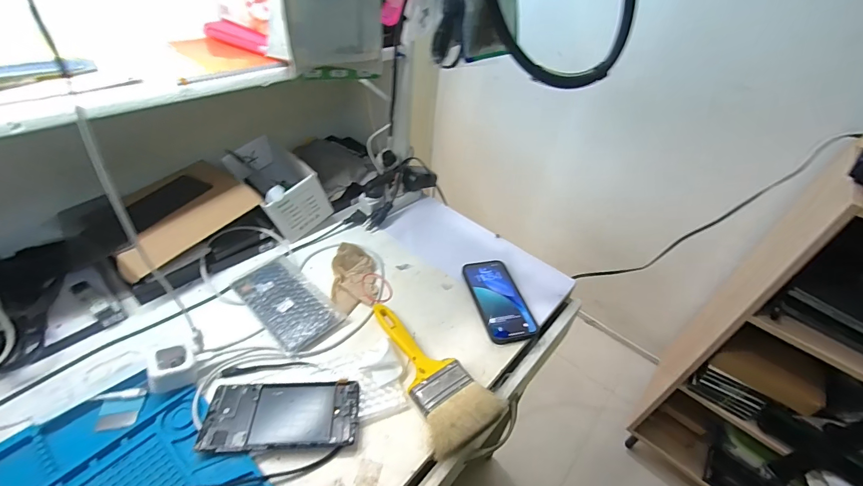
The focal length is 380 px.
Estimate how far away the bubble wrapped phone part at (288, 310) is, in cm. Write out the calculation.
Edge pixels: (257, 268), (321, 342)
Actual size across the view ~ 14.0 cm
Size in the image = sqrt((321 - 257)**2 + (342 - 268)**2) = 98 px
Distance from the camera = focal length * actual size / size in the image = 380 * 14.0 / 98 = 54.3 cm
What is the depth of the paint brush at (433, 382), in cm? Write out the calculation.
Edge pixels: (379, 303), (444, 459)
Actual size across the view ~ 21.6 cm
Size in the image = sqrt((444 - 379)**2 + (459 - 303)**2) = 169 px
Distance from the camera = focal length * actual size / size in the image = 380 * 21.6 / 169 = 48.6 cm
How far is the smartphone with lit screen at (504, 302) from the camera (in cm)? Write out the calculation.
Edge pixels: (482, 262), (517, 342)
Actual size across the view ~ 13.5 cm
Size in the image = sqrt((517 - 482)**2 + (342 - 262)**2) = 87 px
Distance from the camera = focal length * actual size / size in the image = 380 * 13.5 / 87 = 59.0 cm
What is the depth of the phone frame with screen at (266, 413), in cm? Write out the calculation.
Edge pixels: (203, 421), (359, 417)
Actual size across the view ~ 17.5 cm
Size in the image = sqrt((359 - 203)**2 + (421 - 417)**2) = 156 px
Distance from the camera = focal length * actual size / size in the image = 380 * 17.5 / 156 = 42.6 cm
